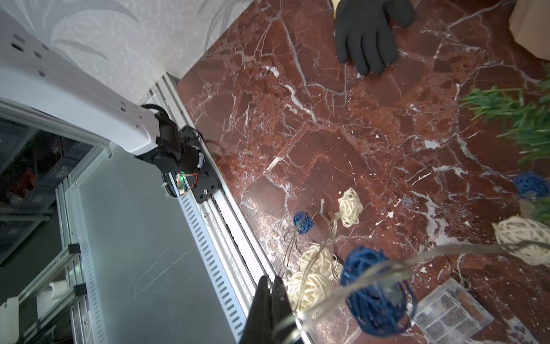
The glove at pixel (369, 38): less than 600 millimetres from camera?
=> Yes
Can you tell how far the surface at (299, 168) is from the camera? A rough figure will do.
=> The photo places the surface at (299, 168) at a depth of 386 millimetres.
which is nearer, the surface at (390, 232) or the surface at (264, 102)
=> In the comparison between the surface at (390, 232) and the surface at (264, 102), the closer to the camera is the surface at (390, 232).
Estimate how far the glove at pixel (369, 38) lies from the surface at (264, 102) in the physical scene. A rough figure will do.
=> distance from the surface at (264, 102) to the glove at pixel (369, 38) is roughly 231 millimetres
